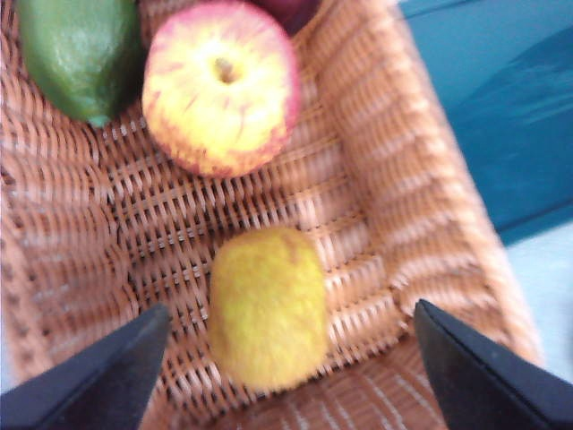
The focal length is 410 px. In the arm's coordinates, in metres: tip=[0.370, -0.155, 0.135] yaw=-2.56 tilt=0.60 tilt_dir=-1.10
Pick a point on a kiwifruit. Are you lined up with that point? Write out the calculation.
Kiwifruit: at (267, 304)
Going straight down, the gripper lands at: (288, 313)
Error right in the image ≈ -0.008 m
Error up in the image ≈ 0.004 m
Image right, in the arm's axes = (cos(yaw), sin(yaw)) = (cos(-2.56), sin(-2.56)) = (-0.836, -0.549)
Image up, in the arm's axes = (-sin(yaw), cos(yaw)) = (0.549, -0.836)
Move = error right × image right + error up × image up = -0.008 × (-0.836, -0.549) + 0.004 × (0.549, -0.836) = (0.009, 0.001) m
Goal = tip + move = (0.370, -0.155) + (0.009, 0.001) = (0.379, -0.154) m
Length of the move = √(0.009² + 0.001²) = 0.009 m
Lined up (within 0.02 m)? 0.009 < 0.02, so yes
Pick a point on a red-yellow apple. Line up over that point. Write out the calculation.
Red-yellow apple: at (222, 84)
Going straight down, the gripper lands at: (288, 313)
Error right in the image ≈ -0.027 m
Error up in the image ≈ 0.090 m
Image right, in the arm's axes = (cos(yaw), sin(yaw)) = (cos(-2.56), sin(-2.56)) = (-0.836, -0.549)
Image up, in the arm's axes = (-sin(yaw), cos(yaw)) = (0.549, -0.836)
Move = error right × image right + error up × image up = -0.027 × (-0.836, -0.549) + 0.090 × (0.549, -0.836) = (0.072, -0.060) m
Goal = tip + move = (0.370, -0.155) + (0.072, -0.060) = (0.442, -0.215) m
Length of the move = √(0.072² + (-0.060)²) = 0.094 m
Lined up to begin with (within 0.02 m)? 0.094 ≥ 0.02, so no
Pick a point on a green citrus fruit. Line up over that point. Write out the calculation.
Green citrus fruit: at (77, 55)
Going straight down, the gripper lands at: (288, 313)
Error right in the image ≈ -0.092 m
Error up in the image ≈ 0.111 m
Image right, in the arm's axes = (cos(yaw), sin(yaw)) = (cos(-2.56), sin(-2.56)) = (-0.836, -0.549)
Image up, in the arm's axes = (-sin(yaw), cos(yaw)) = (0.549, -0.836)
Move = error right × image right + error up × image up = -0.092 × (-0.836, -0.549) + 0.111 × (0.549, -0.836) = (0.138, -0.042) m
Goal = tip + move = (0.370, -0.155) + (0.138, -0.042) = (0.508, -0.197) m
Length of the move = √(0.138² + (-0.042)²) = 0.144 m
Lined up to begin with (within 0.02 m)? 0.144 ≥ 0.02, so no
